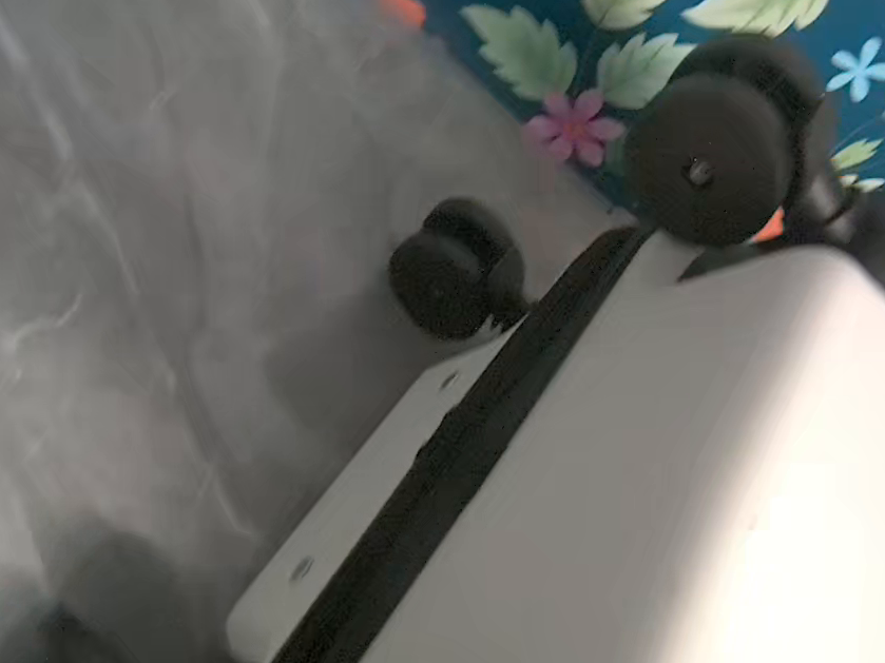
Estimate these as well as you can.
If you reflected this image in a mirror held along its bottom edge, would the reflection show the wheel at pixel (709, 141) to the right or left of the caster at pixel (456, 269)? right
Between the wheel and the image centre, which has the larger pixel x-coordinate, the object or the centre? the object
